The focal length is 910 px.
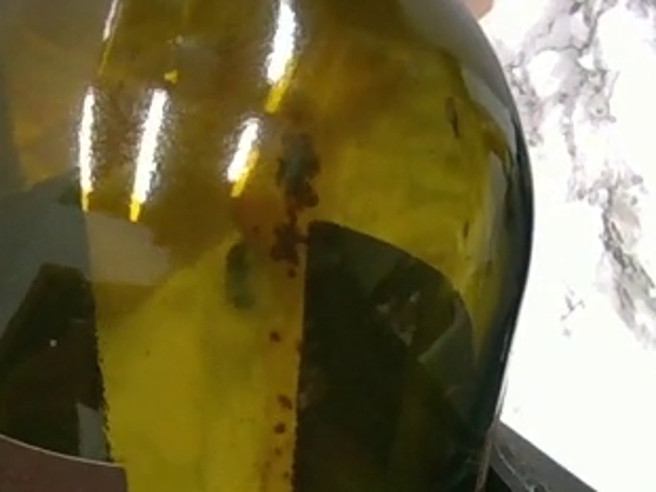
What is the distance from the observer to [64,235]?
0.078m

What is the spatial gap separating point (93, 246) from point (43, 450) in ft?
0.071

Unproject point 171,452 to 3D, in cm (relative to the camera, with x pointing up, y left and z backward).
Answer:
(-1.9, 1.5, -8.3)

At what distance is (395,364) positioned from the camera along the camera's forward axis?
0.284ft

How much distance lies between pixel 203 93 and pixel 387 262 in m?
0.022

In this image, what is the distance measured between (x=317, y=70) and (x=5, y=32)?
2.8 centimetres

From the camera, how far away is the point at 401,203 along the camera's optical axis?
0.083 meters

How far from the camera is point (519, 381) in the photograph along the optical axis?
40.4cm

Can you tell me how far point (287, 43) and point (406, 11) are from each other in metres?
0.013

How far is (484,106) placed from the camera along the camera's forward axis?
90 mm

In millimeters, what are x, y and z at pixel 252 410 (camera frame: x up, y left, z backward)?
(-15, 7, -83)

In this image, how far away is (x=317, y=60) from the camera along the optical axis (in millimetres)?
79

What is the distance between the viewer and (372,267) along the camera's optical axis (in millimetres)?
83

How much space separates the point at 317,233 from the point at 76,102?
0.023 meters

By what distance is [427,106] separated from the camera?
84 mm

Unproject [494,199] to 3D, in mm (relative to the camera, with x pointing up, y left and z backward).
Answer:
(4, -16, -90)

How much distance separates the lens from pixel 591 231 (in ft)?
1.529
